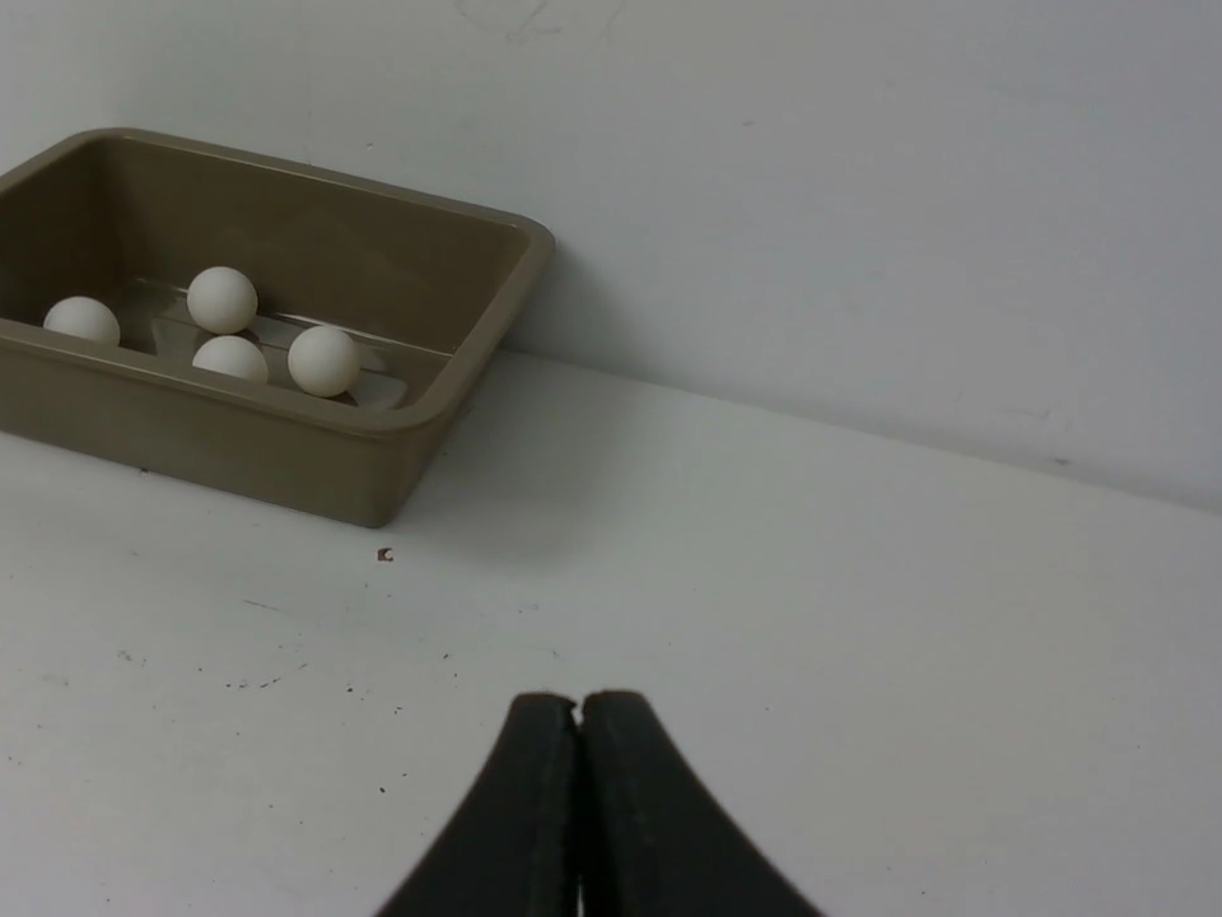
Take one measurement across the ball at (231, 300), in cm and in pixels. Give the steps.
Real size ≈ 4.0 cm
Edges: (186, 300), (257, 300)
Apparent size = 257 - 186 = 71 px
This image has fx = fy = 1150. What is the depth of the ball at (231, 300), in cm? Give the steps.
Depth = focal length * real size / apparent size = 1150 * 4.0 / 71 = 64.8 cm
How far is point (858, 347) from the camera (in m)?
0.664
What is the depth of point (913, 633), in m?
0.560
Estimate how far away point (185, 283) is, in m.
0.735
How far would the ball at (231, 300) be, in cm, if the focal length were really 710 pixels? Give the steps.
Depth = focal length * real size / apparent size = 710 * 4.0 / 71 = 40.0 cm
